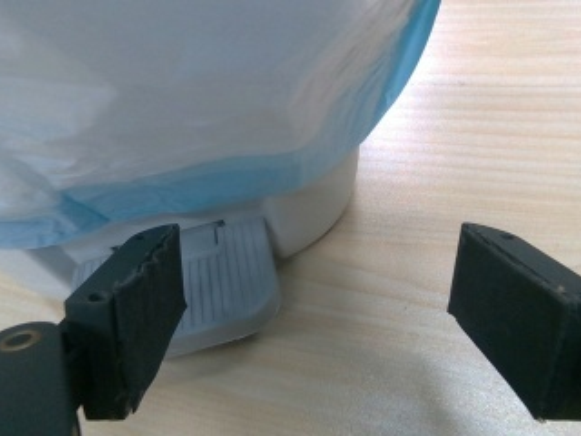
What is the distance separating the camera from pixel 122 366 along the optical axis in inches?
2.57

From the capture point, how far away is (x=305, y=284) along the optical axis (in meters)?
0.156

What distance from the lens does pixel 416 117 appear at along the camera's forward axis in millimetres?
208

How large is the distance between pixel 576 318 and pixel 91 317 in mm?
78

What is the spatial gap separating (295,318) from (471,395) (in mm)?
63

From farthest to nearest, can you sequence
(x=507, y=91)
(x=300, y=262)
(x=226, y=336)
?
(x=507, y=91) → (x=300, y=262) → (x=226, y=336)

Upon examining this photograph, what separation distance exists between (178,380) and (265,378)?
31 mm

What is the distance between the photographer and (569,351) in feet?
0.213

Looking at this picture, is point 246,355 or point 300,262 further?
point 300,262

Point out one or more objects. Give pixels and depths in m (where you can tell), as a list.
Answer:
- ribbed grey foot pedal (227, 277): 0.127 m
- translucent bag liner (122, 109)

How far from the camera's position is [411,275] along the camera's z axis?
154 millimetres

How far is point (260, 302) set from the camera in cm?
12.1

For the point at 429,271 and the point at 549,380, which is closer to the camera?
the point at 549,380

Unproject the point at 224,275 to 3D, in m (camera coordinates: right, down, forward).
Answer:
(-0.022, 0.019, 0.128)

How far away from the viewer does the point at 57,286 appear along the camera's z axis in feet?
0.475

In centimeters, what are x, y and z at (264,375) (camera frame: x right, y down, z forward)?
(-0.9, 5.5, 13.7)

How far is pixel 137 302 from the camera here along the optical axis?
0.071 meters
